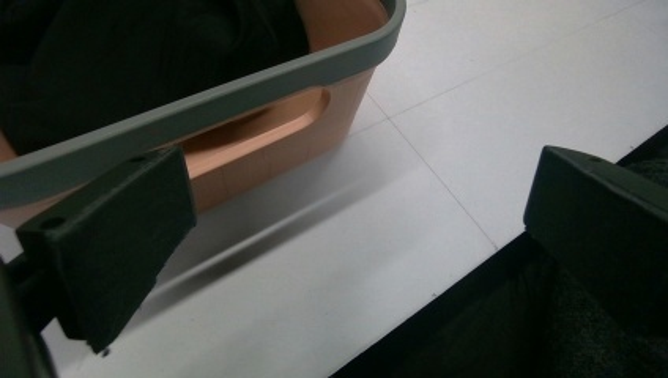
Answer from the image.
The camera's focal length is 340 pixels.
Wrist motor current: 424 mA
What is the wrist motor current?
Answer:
424 mA
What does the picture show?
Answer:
An orange-pink plastic basket with a grey rim and dark fabric inside sits on a pale tiled floor, with two dark gripper fingers in view.
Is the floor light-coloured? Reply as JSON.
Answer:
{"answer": "yes"}
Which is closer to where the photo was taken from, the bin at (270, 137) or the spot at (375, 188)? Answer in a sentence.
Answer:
Of the bin at (270, 137) and the spot at (375, 188), the lower depth value goes to the bin at (270, 137).
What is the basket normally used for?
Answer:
Holding laundry or other items
